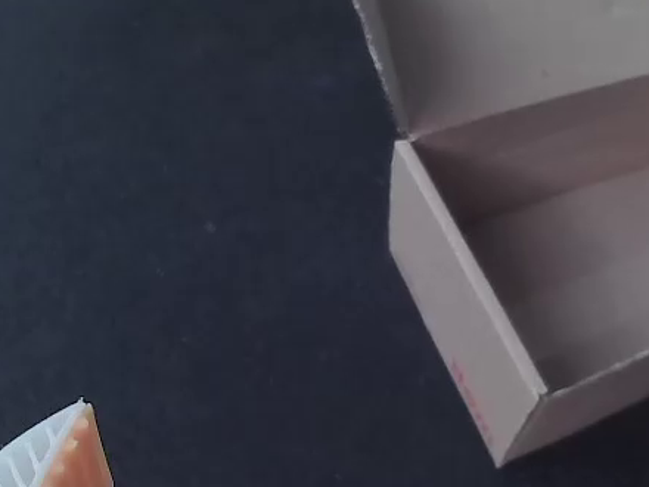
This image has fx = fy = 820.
how far is the surface at <145, 437> from the surface at <499, 428> in real life

162 millimetres

Of the two, the surface at <499, 428> and the empty box seen at <598, 269>, which one is farther back?

the empty box seen at <598, 269>

What depth does the camera see the surface at <438, 380> at?

377 millimetres

dist the surface at <186, 223> to the empty box seen at <598, 269>?

216 millimetres

